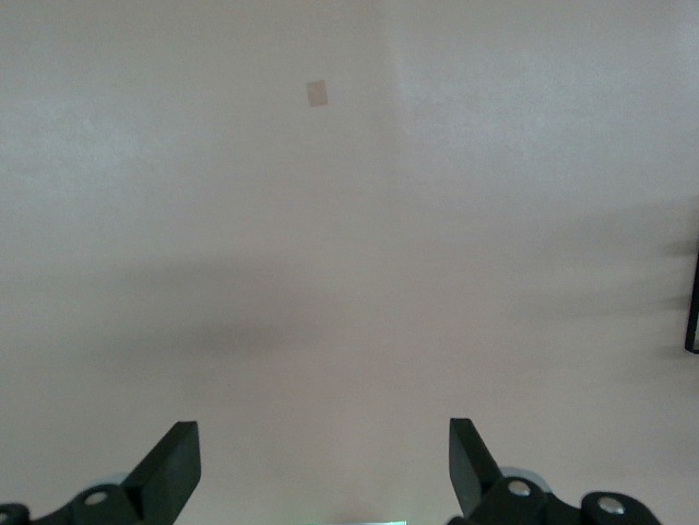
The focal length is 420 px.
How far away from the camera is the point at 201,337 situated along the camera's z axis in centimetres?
59.8

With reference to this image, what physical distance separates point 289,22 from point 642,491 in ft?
2.778

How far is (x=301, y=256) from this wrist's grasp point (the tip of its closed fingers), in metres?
0.422

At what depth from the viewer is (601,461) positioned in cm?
64.2

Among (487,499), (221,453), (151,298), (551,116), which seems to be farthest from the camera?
(221,453)

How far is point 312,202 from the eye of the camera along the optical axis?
561 millimetres

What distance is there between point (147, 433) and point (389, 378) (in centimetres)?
37.0

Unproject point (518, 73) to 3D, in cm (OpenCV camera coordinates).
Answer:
(20.8, -24.3, 52.8)

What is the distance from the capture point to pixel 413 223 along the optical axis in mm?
567

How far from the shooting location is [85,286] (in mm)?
582

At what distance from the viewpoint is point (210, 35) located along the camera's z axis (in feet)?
1.698

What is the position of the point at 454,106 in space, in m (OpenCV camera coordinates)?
(0.130, -0.204, 0.536)

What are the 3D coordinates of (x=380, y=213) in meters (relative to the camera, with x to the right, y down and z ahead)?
(0.037, -0.071, 0.564)

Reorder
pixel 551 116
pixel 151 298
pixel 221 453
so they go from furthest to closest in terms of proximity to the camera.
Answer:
pixel 221 453
pixel 151 298
pixel 551 116

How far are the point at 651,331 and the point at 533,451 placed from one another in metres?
0.244

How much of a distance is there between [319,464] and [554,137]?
57.0 centimetres

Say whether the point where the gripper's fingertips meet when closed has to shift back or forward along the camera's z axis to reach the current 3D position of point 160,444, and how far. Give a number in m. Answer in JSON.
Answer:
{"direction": "back", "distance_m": 0.034}

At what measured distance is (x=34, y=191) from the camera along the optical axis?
21.86 inches

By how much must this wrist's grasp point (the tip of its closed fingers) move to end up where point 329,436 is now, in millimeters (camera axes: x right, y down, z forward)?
(-25, 191, 467)

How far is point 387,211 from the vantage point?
56.3cm

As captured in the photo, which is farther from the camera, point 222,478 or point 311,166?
point 222,478

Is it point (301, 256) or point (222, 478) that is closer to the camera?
point (301, 256)

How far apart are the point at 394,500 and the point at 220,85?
64.6 cm

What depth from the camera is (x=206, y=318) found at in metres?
0.593

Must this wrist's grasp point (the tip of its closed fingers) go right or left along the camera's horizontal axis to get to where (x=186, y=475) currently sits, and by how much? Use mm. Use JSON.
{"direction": "left", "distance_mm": 45}

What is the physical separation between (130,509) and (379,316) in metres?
0.502

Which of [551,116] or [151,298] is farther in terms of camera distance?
[151,298]
